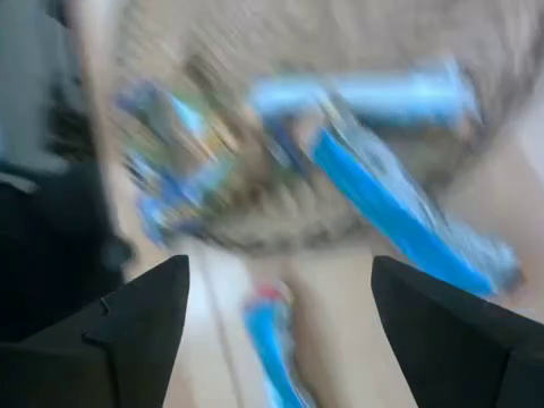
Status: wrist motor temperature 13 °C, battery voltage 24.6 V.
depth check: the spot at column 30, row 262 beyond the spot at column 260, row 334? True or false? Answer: True
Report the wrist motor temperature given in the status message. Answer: 13 °C
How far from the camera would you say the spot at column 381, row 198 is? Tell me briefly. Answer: The camera is 19.9 centimetres from the spot at column 381, row 198.
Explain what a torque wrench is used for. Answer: A torque wrench is used to tighten a bolt or nut to a specific torque.
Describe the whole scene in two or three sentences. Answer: A blurry view looks past two dark gripper fingers at a pale, light-wood-coloured surface with a round, brownish, textured mat or tray on it. Several long, shiny objects in blue and silver lie around, along with a cluttered patch of blue and brownish items. A dark shape fills part of the left side.
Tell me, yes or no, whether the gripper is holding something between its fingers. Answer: No, there is nothing held between the gripper's fingers.
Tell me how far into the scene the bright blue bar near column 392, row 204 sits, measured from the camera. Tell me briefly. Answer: 19.6 centimetres from the camera.
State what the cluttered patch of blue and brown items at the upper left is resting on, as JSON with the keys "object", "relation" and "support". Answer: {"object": "cluttered patch of blue and brown items", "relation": "on", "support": "round brownish textured mat or tray"}
